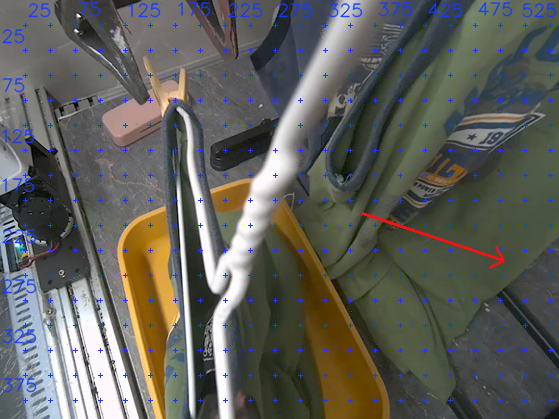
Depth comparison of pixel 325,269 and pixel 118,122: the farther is pixel 118,122.
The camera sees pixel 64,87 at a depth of 68 centimetres.
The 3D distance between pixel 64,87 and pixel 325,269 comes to 64 centimetres.
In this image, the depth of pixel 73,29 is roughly 22 centimetres.
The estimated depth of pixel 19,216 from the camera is 42 centimetres.
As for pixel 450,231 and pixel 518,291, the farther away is pixel 518,291.
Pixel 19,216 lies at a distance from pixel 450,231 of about 57 centimetres.
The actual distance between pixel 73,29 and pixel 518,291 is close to 65 centimetres.
